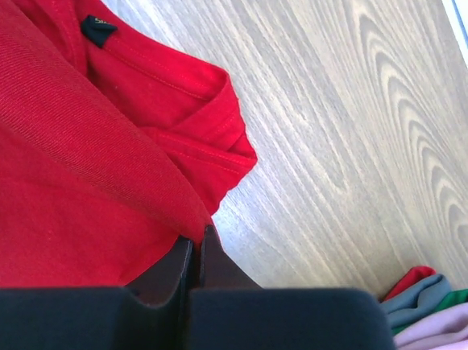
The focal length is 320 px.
How close are the fingertips to the red t-shirt @ 94,154, distance-wise? Answer in a sentence.
The gap from the gripper tips to the red t-shirt @ 94,154 is around 62 mm.
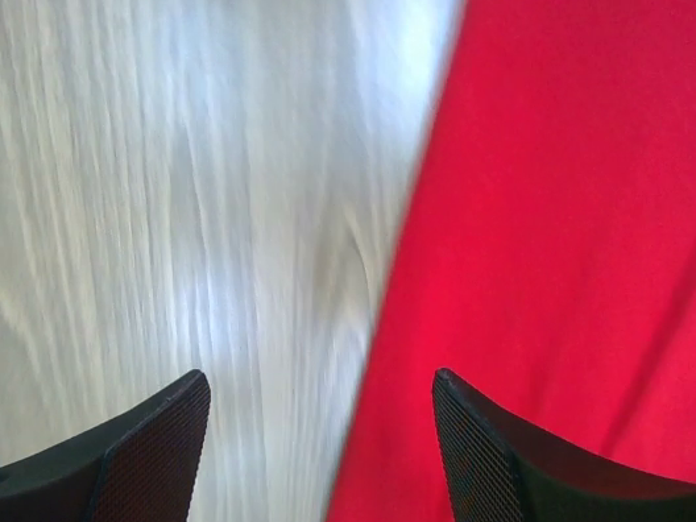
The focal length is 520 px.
How close are the fingertips to the red cloth @ 576,262, distance-wise? Answer in a sentence.
The gap from the gripper tips to the red cloth @ 576,262 is around 150 mm.
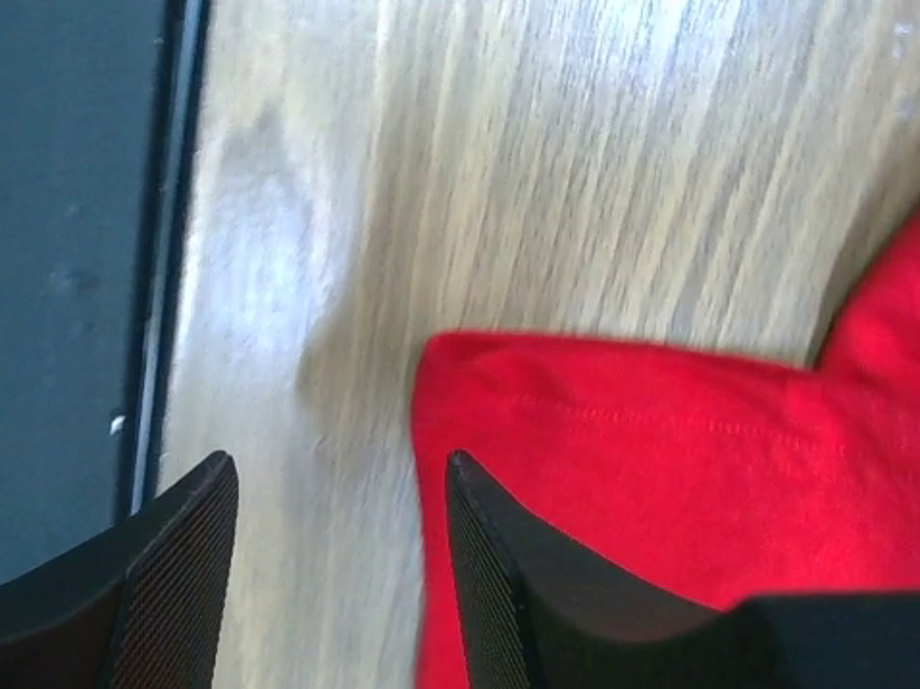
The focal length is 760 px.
How close are the fingertips to the red cloth @ 728,478, distance-wise? Answer in a sentence.
The gap from the gripper tips to the red cloth @ 728,478 is around 89 mm.
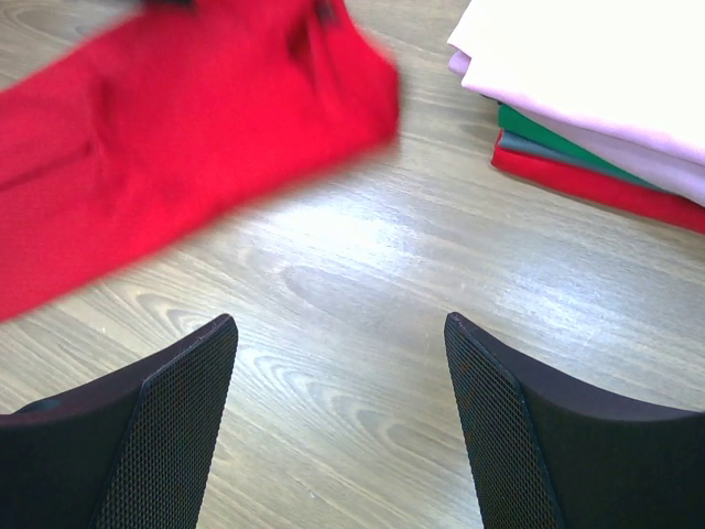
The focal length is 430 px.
How close are the fingertips to the red cloth @ 187,112, distance-wise? Answer in a sentence.
The gap from the gripper tips to the red cloth @ 187,112 is around 303 mm.
